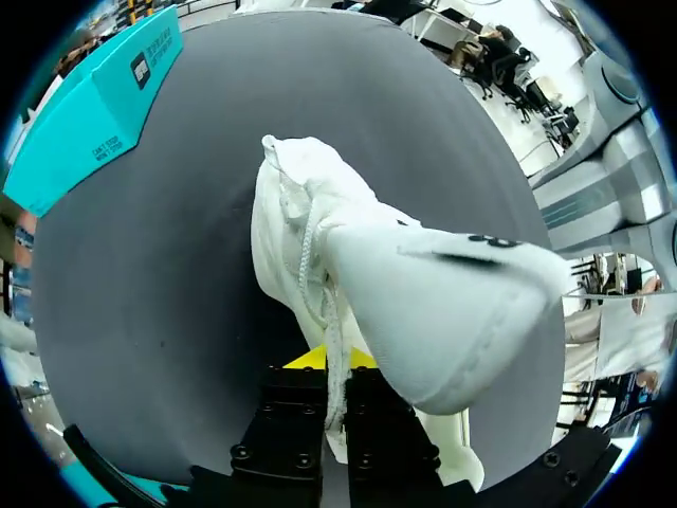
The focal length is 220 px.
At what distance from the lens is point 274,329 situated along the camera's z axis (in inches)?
6.76

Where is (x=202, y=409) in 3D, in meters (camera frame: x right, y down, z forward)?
(-0.120, 0.134, 0.140)

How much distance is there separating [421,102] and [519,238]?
27.2cm

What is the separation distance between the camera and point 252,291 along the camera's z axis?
6.87 inches

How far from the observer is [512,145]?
1.721 m

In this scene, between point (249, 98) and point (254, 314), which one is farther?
point (249, 98)

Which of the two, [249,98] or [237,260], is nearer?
[237,260]

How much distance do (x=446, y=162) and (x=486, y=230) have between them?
105 mm

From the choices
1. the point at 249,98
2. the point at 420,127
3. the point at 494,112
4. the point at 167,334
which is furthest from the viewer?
the point at 494,112

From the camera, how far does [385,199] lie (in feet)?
0.720

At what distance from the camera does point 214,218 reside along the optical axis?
0.590ft

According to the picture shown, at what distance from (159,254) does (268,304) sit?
11.8 cm

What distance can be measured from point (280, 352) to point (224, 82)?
0.360 metres

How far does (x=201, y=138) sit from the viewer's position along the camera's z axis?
7.62 inches

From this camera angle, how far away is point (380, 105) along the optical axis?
25.7cm

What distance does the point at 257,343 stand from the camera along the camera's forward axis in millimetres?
166

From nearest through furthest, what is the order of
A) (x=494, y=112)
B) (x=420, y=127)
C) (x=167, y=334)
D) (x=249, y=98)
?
(x=167, y=334)
(x=249, y=98)
(x=420, y=127)
(x=494, y=112)

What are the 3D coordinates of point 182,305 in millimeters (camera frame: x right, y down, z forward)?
(-134, 40, 158)

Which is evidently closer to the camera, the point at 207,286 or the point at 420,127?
the point at 207,286

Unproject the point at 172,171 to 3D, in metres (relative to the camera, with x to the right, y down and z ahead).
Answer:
(-0.176, -0.094, 0.179)

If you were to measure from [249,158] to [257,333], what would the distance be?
169mm

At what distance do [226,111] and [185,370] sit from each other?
0.287m

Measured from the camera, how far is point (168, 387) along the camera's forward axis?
136 millimetres
